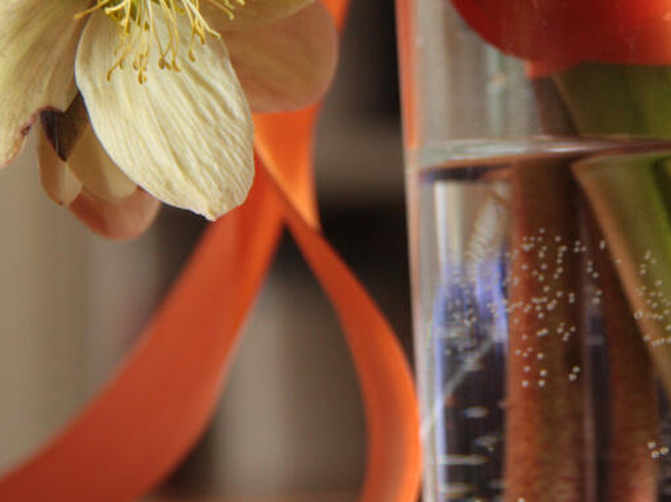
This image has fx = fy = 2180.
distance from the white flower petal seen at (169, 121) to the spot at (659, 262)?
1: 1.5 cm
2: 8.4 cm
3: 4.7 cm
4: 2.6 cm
2
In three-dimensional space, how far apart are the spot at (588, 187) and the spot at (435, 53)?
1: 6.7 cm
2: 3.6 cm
2
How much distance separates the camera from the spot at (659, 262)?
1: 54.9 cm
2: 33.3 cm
2
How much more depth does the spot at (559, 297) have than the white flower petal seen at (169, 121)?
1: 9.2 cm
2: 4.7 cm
2
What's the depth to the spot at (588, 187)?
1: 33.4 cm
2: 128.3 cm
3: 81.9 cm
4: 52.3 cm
1
